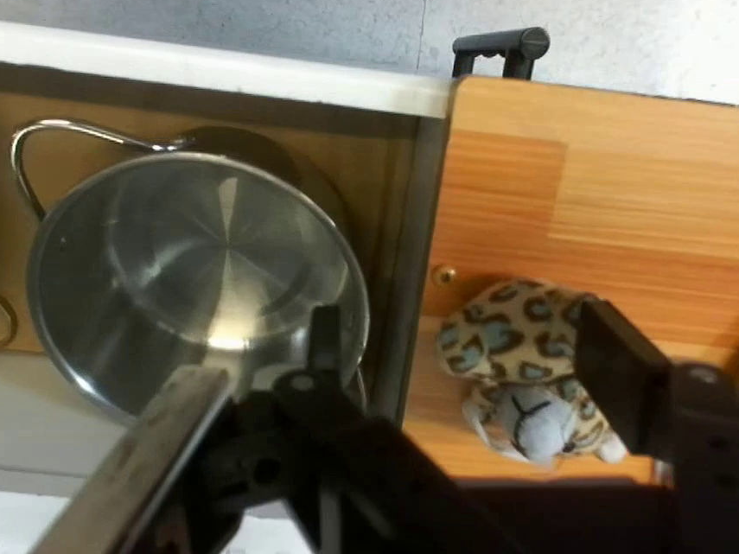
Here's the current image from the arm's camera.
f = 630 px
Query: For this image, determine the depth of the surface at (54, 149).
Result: Looking through the camera, the surface at (54, 149) is about 27.6 cm away.
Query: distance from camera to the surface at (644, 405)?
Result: The surface at (644, 405) is at a depth of 12.6 cm.
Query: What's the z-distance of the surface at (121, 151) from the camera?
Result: The z-distance from the camera to the surface at (121, 151) is 27.7 cm.
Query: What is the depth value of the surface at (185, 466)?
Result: The distance between the lens and the surface at (185, 466) is 9.4 cm.
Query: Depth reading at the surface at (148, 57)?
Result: The z-distance from the camera to the surface at (148, 57) is 19.0 cm.
